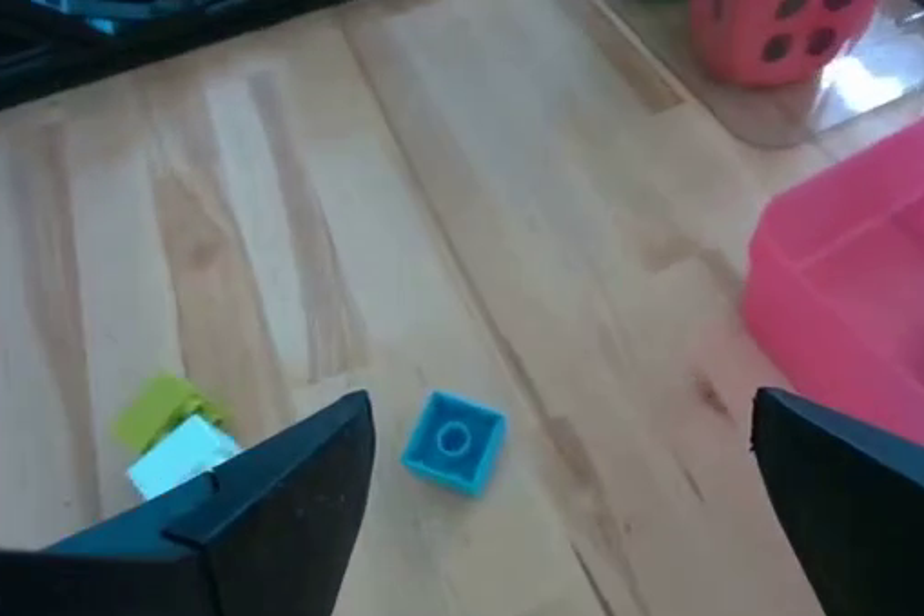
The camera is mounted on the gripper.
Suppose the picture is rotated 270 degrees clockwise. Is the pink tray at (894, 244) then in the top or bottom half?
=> top
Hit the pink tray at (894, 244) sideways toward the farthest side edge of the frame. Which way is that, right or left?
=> left
